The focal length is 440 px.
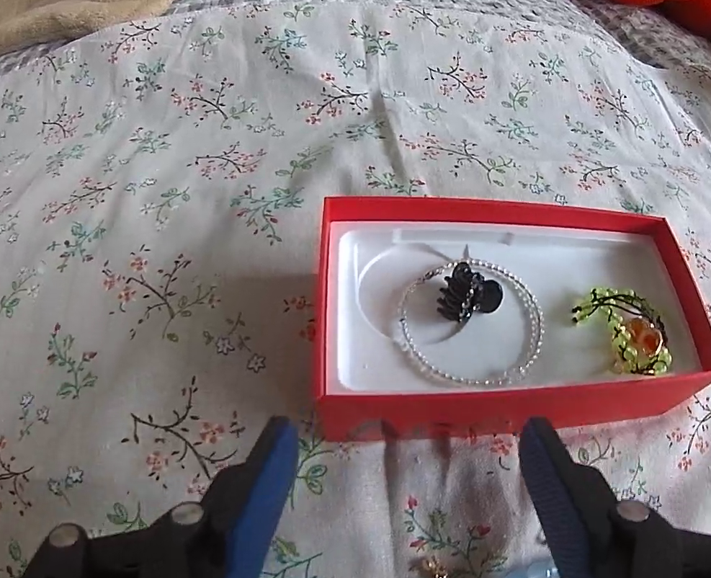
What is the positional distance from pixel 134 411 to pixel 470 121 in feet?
1.02

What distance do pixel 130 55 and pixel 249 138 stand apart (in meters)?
0.17

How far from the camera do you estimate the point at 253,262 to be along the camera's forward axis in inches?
9.21

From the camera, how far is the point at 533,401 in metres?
0.15

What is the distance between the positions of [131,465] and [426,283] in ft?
0.52

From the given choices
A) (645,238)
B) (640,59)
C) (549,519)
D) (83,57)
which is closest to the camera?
(549,519)

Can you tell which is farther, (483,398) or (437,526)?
(437,526)

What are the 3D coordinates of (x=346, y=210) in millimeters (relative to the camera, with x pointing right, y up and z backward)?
(-4, 35, -196)

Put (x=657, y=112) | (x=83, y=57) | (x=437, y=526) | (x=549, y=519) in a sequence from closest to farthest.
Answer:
1. (x=549, y=519)
2. (x=437, y=526)
3. (x=83, y=57)
4. (x=657, y=112)

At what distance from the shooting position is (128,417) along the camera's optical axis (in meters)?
0.18

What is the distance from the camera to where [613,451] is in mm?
177

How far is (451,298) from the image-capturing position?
18.1cm

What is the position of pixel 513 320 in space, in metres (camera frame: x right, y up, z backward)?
(0.068, -0.013, -0.183)

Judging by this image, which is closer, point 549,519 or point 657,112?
point 549,519

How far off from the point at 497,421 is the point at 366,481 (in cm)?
6.2

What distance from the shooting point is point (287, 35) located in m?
0.34

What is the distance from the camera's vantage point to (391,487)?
7.06 inches

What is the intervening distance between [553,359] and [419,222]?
86 mm

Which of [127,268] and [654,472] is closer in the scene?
[654,472]

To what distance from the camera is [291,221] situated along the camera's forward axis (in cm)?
24.7

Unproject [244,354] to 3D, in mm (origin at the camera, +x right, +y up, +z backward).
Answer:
(-54, -31, -209)

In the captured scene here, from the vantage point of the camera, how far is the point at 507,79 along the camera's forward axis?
0.36 metres

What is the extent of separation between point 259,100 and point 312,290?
20.3 cm
